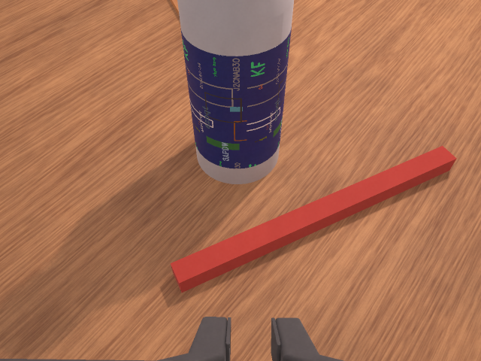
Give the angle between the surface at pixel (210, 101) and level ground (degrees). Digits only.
90
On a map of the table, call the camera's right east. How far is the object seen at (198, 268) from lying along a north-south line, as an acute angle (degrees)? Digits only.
64
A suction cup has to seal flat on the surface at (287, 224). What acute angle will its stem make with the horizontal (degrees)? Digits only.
90
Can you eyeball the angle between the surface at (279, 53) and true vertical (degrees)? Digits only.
0
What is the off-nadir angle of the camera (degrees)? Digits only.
39
